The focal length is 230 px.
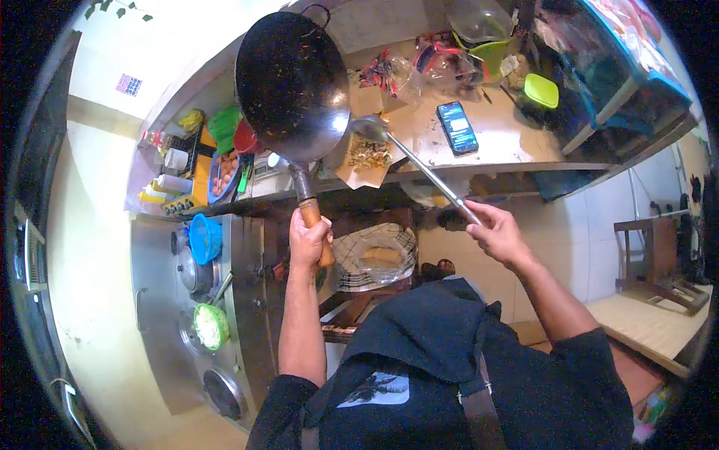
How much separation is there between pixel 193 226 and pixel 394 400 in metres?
1.103

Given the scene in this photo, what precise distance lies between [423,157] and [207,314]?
3.637ft

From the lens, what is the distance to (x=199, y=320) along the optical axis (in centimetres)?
83.5

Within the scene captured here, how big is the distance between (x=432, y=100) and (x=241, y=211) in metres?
0.924

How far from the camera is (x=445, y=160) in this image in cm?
59.5

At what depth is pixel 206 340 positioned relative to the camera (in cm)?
81.1

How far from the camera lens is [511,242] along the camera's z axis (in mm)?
310

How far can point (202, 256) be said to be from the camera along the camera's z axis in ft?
2.941

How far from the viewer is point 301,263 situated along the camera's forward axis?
1.324 feet

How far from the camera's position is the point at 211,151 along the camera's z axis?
0.832 meters

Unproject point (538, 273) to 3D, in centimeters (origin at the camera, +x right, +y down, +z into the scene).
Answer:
(26.9, 7.4, 28.3)

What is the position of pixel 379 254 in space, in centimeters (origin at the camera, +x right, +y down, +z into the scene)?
(4.9, 11.6, 96.2)

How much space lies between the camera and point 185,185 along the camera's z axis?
2.677 feet

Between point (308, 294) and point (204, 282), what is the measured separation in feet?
2.967

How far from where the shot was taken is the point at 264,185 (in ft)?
2.698

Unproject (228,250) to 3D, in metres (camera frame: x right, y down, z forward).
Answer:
(-0.631, 0.111, 0.910)

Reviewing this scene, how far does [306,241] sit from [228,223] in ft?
2.380

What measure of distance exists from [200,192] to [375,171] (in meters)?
0.837
